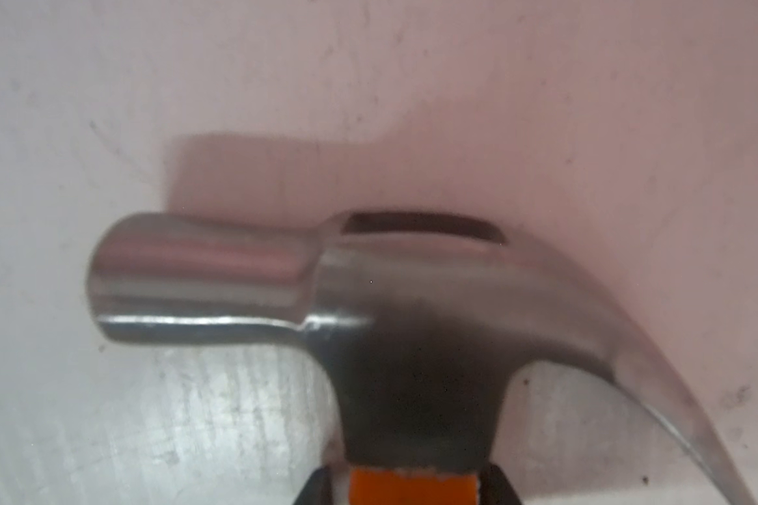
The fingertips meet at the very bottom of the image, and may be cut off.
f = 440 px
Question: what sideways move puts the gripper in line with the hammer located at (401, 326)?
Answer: From here, 0.2 centimeters left.

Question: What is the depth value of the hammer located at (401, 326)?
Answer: Maybe 6.9 centimeters.

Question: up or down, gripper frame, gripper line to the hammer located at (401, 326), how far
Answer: Jog 4.6 centimeters up.

